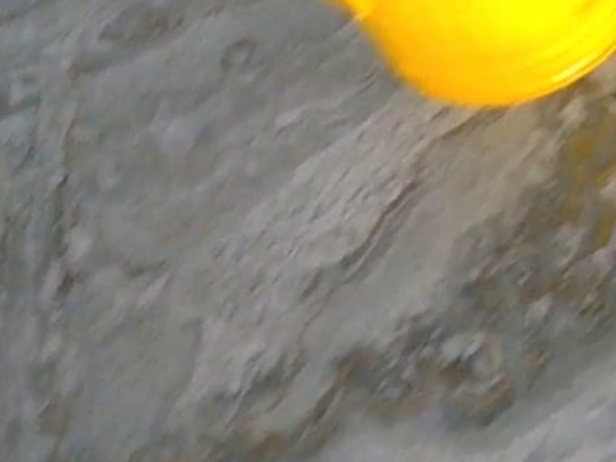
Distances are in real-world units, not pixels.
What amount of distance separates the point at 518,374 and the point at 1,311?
18.7 cm

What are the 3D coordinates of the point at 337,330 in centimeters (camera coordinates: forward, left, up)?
(23.8, -0.9, -2.8)

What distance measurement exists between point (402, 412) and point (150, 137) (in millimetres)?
137

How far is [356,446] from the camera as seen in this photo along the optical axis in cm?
22.5

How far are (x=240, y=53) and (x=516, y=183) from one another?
0.113 metres

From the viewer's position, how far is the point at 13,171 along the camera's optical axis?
32.1 cm

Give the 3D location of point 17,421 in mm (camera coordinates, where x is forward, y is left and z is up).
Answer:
(281, 96, -63)

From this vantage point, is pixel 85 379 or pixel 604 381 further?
pixel 85 379

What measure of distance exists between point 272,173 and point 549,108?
0.089 m

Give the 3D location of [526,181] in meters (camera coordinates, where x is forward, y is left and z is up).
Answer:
(0.225, -0.061, 0.014)

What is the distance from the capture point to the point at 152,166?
290 millimetres

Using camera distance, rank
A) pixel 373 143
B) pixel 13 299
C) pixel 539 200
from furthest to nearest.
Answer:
pixel 13 299 > pixel 373 143 > pixel 539 200

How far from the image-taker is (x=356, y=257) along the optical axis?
242mm

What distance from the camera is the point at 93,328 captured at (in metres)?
0.279

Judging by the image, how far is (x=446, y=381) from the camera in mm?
219

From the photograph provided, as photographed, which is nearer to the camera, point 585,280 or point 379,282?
point 585,280

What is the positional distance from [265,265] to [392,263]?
42mm

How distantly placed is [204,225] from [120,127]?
60 mm

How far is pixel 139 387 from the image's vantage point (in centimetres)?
26.3

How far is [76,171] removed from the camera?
0.306m

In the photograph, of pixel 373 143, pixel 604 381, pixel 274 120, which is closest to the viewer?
pixel 604 381

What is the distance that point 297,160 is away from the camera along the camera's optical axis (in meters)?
0.263

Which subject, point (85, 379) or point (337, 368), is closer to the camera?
point (337, 368)
